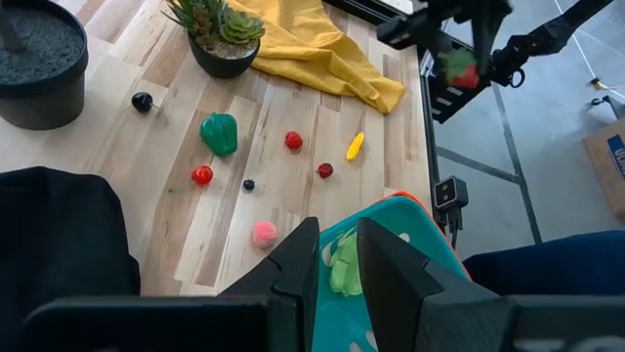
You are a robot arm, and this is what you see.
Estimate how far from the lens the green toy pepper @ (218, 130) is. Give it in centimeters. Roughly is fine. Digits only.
40
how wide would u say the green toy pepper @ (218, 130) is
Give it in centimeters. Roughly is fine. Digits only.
5
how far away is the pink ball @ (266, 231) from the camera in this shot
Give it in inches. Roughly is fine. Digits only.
15
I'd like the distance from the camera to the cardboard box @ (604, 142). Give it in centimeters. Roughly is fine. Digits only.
268
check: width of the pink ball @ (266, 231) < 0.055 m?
yes
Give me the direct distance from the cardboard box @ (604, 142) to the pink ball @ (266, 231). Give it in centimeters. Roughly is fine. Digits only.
344
